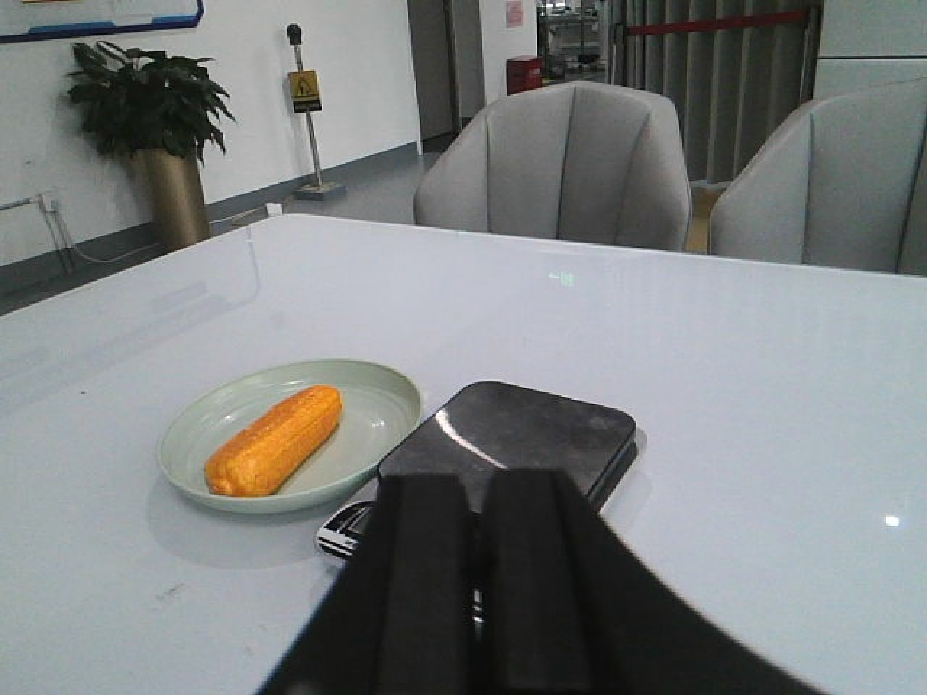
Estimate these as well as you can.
Give your best guess for how wide the corn near <255, 462> is. [cm] A rough figure will do. Just the number.
4
What's the 3D distance the corn near <255, 462> to the plate near <381, 398>, in cm? A rough figure will do. Just the number.
14
